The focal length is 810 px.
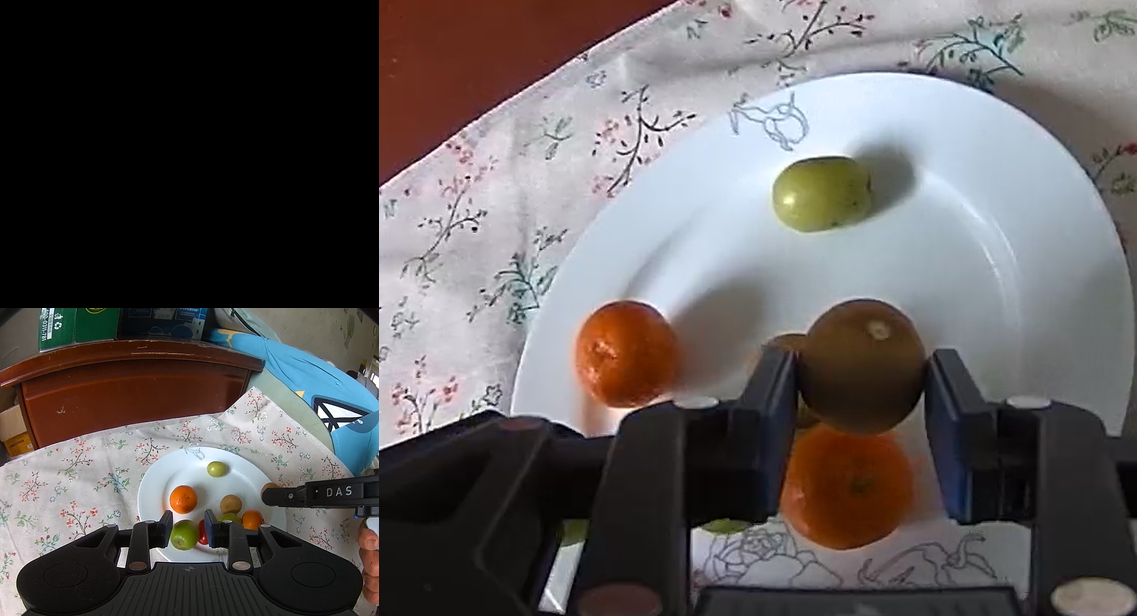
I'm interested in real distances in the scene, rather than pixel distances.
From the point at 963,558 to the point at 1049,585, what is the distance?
0.411ft

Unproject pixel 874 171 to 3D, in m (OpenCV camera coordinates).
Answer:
(0.037, -0.043, 0.253)

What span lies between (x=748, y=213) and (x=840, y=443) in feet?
0.360

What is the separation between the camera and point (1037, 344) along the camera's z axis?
198 mm

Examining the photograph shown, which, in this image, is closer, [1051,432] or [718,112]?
[1051,432]

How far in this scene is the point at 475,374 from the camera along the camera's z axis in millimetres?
315

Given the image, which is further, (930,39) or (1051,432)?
(930,39)

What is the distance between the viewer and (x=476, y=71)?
36.6 cm

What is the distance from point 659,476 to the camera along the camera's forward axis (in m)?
0.084

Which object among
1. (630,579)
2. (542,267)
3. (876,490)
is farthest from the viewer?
(542,267)

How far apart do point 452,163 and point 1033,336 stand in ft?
1.030

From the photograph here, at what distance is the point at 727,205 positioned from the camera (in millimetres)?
280

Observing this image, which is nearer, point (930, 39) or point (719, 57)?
point (930, 39)

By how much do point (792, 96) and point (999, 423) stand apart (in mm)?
198

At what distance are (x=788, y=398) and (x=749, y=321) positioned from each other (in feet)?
0.420

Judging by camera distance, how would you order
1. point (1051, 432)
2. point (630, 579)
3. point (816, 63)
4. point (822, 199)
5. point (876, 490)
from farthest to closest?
point (816, 63) → point (822, 199) → point (876, 490) → point (1051, 432) → point (630, 579)

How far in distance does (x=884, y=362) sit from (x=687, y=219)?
0.532 feet

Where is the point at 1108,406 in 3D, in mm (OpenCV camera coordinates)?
(81, 25, 176)

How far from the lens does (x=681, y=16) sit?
348 millimetres

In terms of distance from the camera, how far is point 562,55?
36.7 centimetres

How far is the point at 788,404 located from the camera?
0.127m

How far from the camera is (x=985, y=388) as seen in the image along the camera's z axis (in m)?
0.204

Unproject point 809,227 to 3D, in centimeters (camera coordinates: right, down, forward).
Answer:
(1.6, -2.5, 24.9)
